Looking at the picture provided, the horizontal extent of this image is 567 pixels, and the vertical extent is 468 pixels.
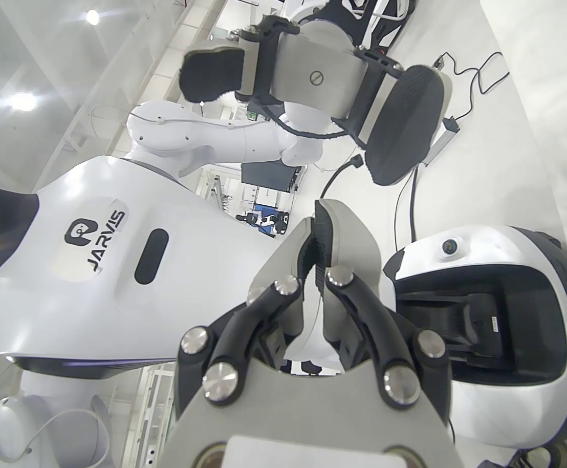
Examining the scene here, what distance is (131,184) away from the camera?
1.096ft

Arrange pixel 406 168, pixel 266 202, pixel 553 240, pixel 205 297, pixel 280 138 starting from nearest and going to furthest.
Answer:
pixel 406 168 → pixel 205 297 → pixel 280 138 → pixel 553 240 → pixel 266 202

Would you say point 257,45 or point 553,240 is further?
point 553,240

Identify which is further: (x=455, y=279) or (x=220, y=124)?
(x=455, y=279)

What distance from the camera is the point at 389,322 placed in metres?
0.07

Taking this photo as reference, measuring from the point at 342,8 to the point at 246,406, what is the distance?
0.783 ft

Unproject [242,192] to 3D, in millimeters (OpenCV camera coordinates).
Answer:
(-764, -873, 5142)

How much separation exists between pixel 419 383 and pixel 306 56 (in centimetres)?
16.0

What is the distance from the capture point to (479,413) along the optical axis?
539 millimetres

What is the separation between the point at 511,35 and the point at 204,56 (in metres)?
0.43

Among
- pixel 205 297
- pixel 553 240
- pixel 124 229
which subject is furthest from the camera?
pixel 553 240

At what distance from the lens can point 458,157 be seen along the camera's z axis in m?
1.11

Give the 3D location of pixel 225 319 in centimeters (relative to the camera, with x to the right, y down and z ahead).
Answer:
(-1.8, 2.8, 8.4)

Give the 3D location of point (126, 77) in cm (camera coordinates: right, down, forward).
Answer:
(-279.3, -278.0, 428.0)

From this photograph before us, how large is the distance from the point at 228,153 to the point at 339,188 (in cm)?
234.9

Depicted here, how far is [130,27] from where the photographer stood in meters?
4.04

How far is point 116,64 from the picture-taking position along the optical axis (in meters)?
4.01

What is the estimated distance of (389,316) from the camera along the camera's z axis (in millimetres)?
73

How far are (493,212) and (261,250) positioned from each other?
3.334 feet

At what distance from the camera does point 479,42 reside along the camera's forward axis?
1070 mm

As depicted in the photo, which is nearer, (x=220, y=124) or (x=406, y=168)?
(x=406, y=168)

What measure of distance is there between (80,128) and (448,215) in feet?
16.51

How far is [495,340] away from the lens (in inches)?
23.80
